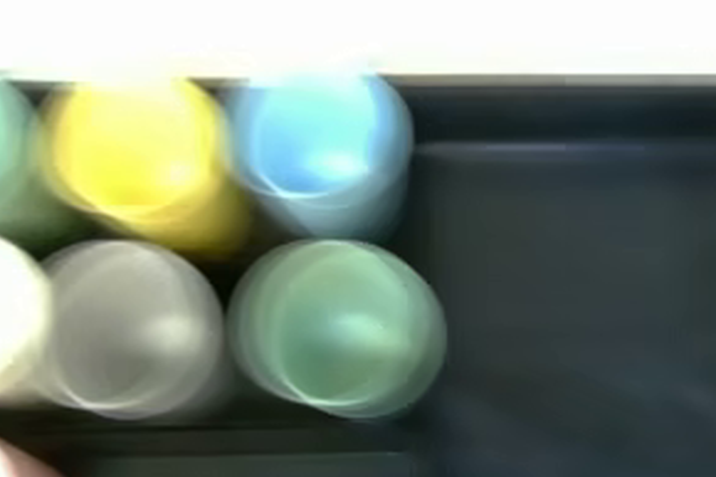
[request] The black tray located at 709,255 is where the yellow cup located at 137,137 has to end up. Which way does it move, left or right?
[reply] right
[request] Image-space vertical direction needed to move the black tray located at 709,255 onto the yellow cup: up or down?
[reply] up
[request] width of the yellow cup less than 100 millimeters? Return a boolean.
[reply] true
